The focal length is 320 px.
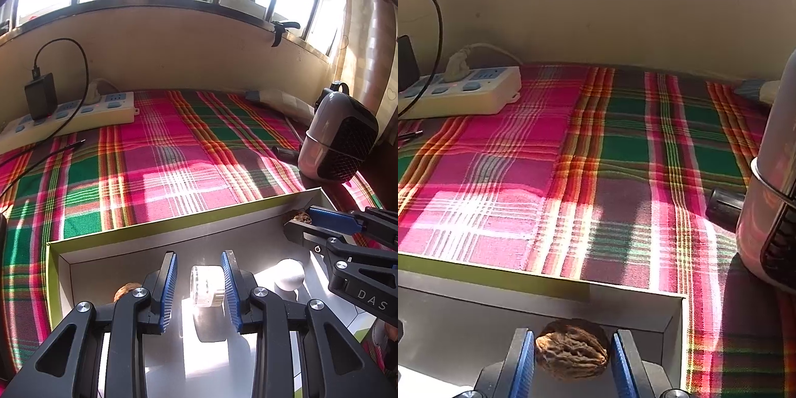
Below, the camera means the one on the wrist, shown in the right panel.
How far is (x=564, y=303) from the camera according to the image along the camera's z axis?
129 mm

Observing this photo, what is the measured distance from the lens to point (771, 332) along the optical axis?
13.7 centimetres

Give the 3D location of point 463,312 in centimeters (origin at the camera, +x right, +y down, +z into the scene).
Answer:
(-6.7, 5.5, 14.0)

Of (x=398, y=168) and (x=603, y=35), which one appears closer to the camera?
(x=398, y=168)

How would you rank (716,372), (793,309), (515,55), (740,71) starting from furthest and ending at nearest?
(515,55)
(740,71)
(793,309)
(716,372)

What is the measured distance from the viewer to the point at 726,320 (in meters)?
0.143

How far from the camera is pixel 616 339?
0.104 metres

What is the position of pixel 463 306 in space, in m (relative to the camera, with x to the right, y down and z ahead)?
(-0.067, 0.052, 0.143)

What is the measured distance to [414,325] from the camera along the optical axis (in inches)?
5.24

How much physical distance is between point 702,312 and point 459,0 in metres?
0.447

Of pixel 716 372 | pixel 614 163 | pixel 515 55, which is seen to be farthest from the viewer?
pixel 515 55

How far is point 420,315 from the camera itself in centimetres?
13.8

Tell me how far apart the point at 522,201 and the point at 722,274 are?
130 mm

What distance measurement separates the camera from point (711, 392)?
0.117 meters

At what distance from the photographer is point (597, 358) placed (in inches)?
3.92

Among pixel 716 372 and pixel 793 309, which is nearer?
pixel 716 372

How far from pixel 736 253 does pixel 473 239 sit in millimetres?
157

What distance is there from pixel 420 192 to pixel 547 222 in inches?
4.16

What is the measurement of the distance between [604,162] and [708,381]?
163mm

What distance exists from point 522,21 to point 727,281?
1.247 ft

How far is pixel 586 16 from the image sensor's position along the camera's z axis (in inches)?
13.77

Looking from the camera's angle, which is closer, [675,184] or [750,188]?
[750,188]

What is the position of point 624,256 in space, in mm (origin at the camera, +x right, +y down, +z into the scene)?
(16, 31, 172)
